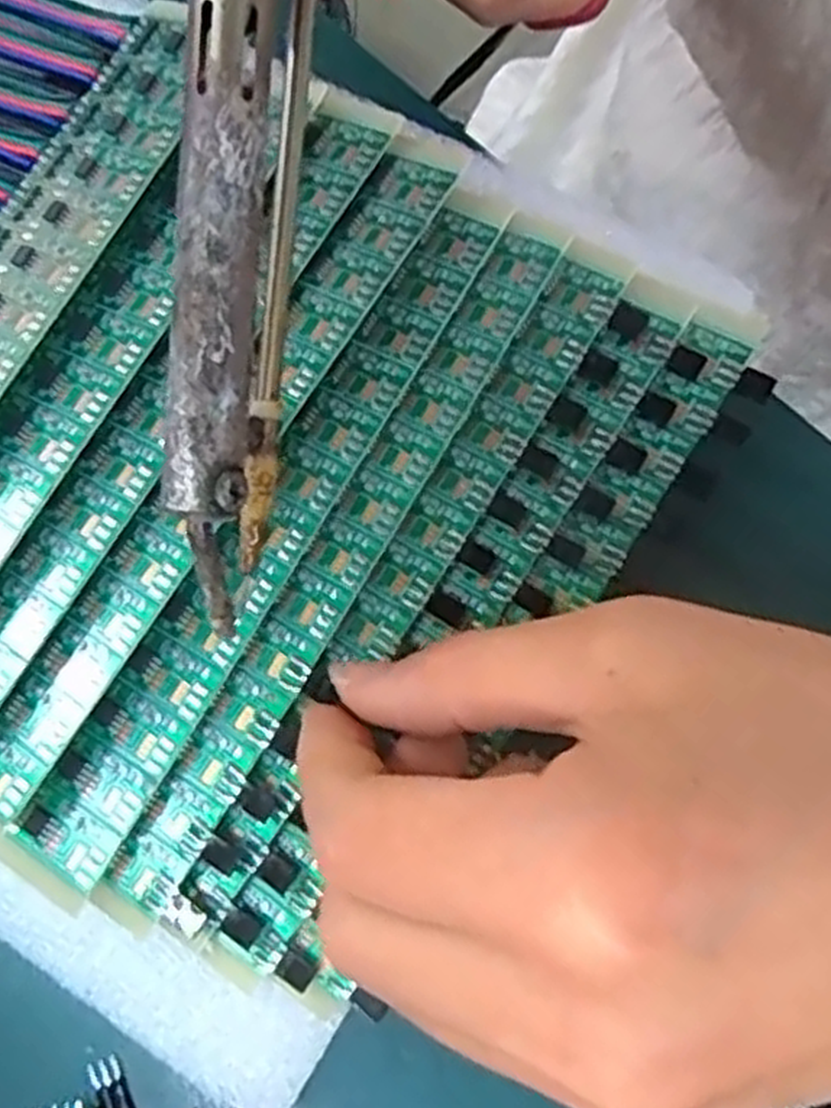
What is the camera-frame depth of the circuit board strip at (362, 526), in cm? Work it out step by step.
Opposite edges: (518, 218), (133, 902)
Physical size across the view ≈ 15.8 cm
Size in the image = √((518 − 133)² + (902 − 218)²) = 785 px
Focal length ≈ 920 px
Depth = focal length × physical size ÷ size in the image = 920 × 15.8 ÷ 785 = 18.5 cm
